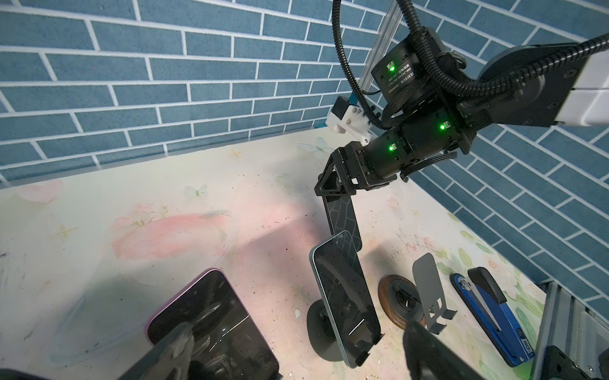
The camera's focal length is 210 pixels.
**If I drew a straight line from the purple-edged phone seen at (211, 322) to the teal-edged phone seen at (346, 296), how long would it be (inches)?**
About 6.2 in

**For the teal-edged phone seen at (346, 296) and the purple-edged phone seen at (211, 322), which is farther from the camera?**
The teal-edged phone

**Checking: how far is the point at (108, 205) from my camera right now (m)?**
About 0.366 m

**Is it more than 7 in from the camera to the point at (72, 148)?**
Yes

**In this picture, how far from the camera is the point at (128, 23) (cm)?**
About 32.1 cm

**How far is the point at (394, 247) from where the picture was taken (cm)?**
About 47.7 cm

